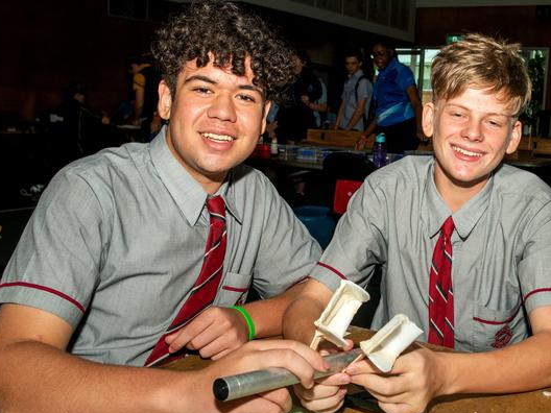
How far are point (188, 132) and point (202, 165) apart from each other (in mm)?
78

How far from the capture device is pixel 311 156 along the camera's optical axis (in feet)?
17.9

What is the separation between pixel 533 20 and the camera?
15415mm

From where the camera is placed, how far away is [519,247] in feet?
5.49

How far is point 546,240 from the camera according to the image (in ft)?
5.24

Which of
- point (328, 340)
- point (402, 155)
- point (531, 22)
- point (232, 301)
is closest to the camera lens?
point (328, 340)

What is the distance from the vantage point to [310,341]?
1386 millimetres

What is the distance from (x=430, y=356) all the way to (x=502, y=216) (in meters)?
0.69

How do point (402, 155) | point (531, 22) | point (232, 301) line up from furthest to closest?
point (531, 22) > point (402, 155) > point (232, 301)

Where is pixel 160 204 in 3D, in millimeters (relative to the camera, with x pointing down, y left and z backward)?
(-3, 242, -1479)

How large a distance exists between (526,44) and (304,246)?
15.3m

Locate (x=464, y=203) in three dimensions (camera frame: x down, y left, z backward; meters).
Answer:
(-0.01, -0.47, -1.74)

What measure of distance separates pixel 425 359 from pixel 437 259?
0.60 m

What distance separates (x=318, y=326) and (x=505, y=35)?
16.0 m

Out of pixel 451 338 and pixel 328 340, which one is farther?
pixel 451 338

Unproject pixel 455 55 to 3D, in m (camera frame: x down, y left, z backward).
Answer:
(-0.38, -0.46, -1.77)

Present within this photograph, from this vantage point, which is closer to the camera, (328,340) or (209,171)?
(328,340)

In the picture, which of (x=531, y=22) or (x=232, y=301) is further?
(x=531, y=22)

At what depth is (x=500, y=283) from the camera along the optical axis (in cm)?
171

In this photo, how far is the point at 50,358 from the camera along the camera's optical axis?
108 cm

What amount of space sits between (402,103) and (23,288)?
19.5ft

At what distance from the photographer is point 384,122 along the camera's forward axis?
6.86m

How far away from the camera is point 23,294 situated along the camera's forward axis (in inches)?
47.5
